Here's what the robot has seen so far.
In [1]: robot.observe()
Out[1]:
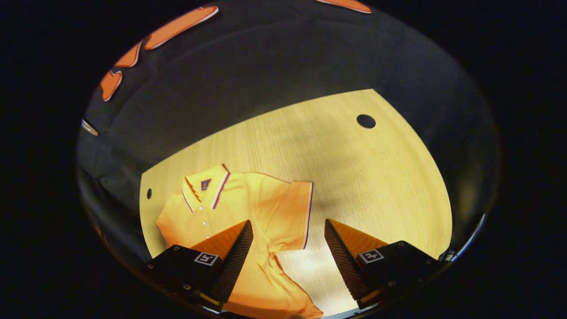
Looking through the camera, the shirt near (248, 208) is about twenty-nine centimetres away.
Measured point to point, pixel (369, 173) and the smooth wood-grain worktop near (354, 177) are four centimetres apart.
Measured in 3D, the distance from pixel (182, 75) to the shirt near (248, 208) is thirty-six centimetres.
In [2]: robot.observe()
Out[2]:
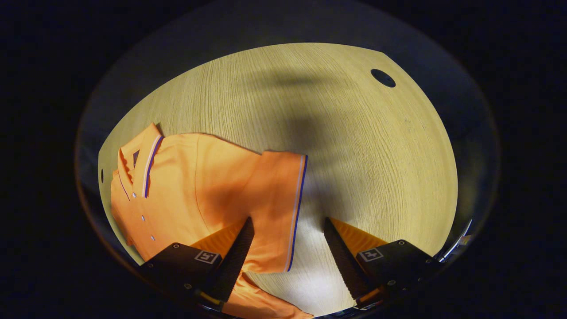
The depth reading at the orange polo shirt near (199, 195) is fourteen centimetres.
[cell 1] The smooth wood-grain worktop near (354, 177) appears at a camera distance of twenty-seven centimetres.
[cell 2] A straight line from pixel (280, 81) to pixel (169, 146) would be eighteen centimetres long.
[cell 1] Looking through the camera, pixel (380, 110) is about thirty-three centimetres away.
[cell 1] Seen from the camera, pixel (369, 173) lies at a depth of twenty-seven centimetres.
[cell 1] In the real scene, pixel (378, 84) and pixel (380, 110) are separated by thirteen centimetres, point to point.
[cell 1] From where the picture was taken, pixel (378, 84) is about thirty-three centimetres away.
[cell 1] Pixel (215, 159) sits thirty-seven centimetres from the camera.
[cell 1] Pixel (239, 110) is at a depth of thirty-six centimetres.
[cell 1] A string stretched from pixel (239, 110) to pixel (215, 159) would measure seventeen centimetres.
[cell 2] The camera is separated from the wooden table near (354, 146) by fifteen centimetres.
